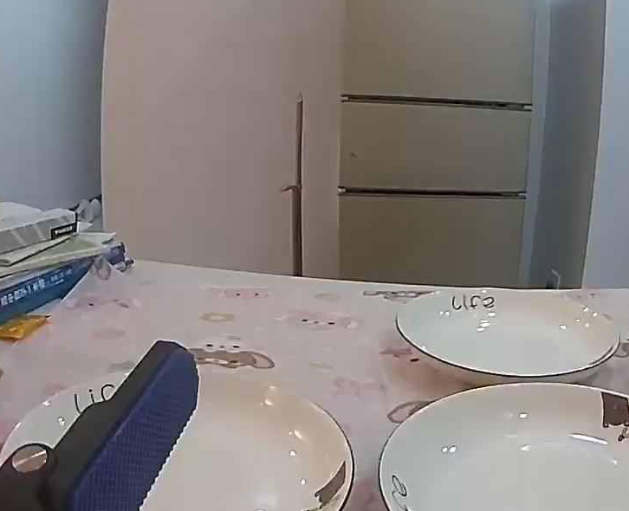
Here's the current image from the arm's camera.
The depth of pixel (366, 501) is 0.283 m.
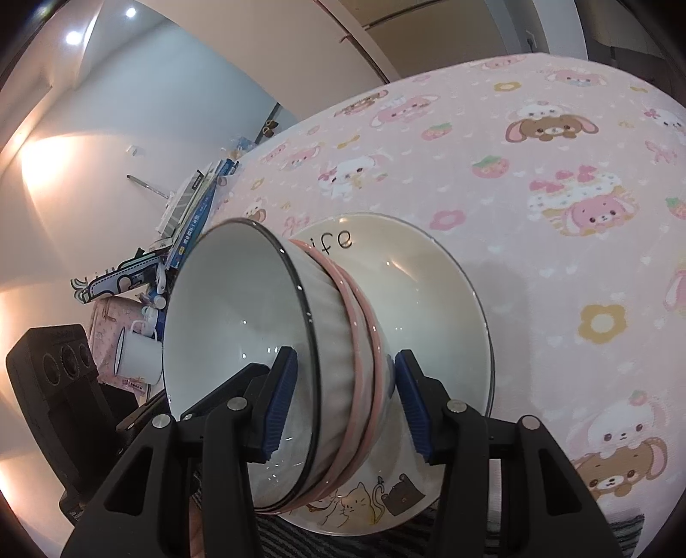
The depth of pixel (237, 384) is 0.108 m.
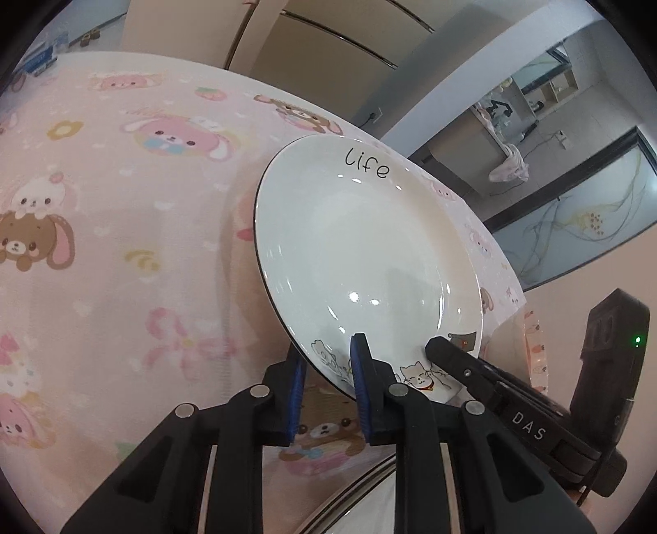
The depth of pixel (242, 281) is 0.126 m.
